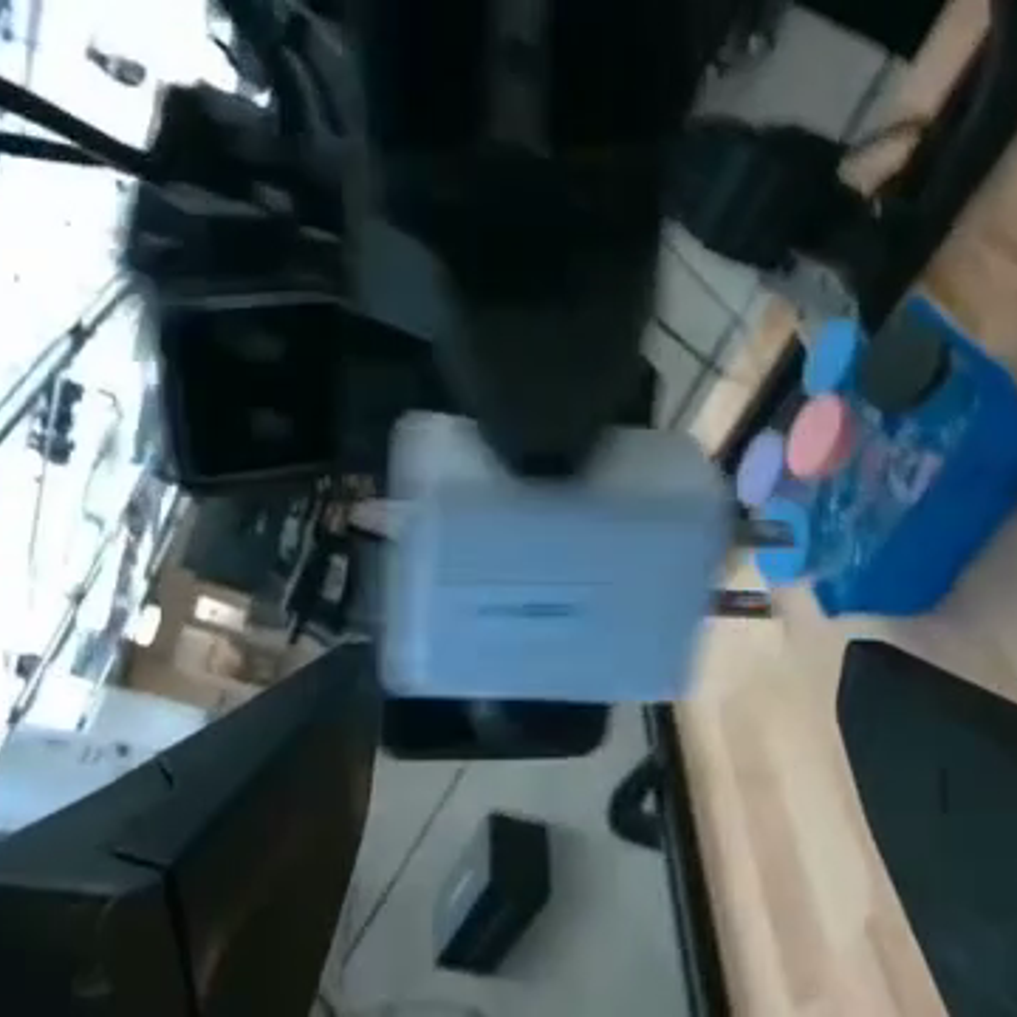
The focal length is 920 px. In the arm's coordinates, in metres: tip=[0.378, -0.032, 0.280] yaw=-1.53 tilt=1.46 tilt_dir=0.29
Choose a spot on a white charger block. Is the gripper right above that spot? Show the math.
White charger block: at (552, 577)
Spot straight below the gripper: right of the image
Error right in the image: about -0.001 m
Error up in the image: about 0.016 m
Image right, in the arm's axes = (cos(yaw), sin(yaw)) = (cos(-1.53), sin(-1.53)) = (0.041, -0.999)
Image up, in the arm's axes = (-sin(yaw), cos(yaw)) = (0.999, 0.041)
Move = error right * image right + error up * image up = -0.001 * (0.041, -0.999) + 0.016 * (0.999, 0.041) = (0.016, 0.002) m
Goal = tip + move = (0.378, -0.032) + (0.016, 0.002) = (0.394, -0.030) m
Distance to move = sqrt(0.016^2 + 0.002^2) = 0.016 m
Lined up (within 0.02 m)? 0.016 < 0.02, so yes
